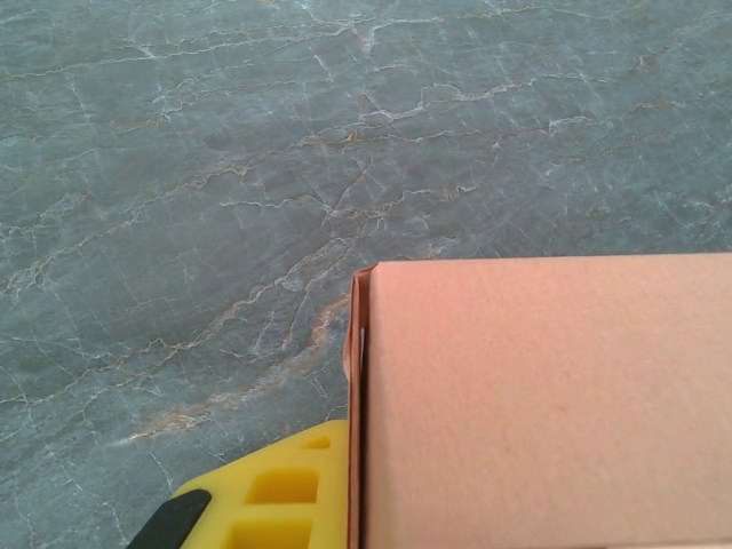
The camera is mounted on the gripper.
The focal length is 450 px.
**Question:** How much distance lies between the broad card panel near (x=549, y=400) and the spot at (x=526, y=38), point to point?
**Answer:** 36.0 cm

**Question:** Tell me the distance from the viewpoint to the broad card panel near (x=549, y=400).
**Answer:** 5.5 cm

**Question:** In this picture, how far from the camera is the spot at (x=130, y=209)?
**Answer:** 22.2 cm

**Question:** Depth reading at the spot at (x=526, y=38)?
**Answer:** 34.0 cm

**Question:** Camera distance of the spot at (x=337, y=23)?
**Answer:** 30.2 cm

